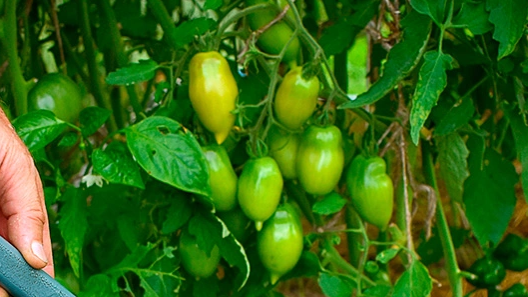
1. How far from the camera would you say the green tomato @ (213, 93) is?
0.936 meters, roughly.
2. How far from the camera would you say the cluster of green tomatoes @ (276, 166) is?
0.949 meters, roughly.
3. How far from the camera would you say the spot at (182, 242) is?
0.995 meters, roughly.
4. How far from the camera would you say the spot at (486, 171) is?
1.068 meters, roughly.
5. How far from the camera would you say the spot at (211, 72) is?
0.932 meters, roughly.
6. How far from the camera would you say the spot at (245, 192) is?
0.951 meters, roughly.
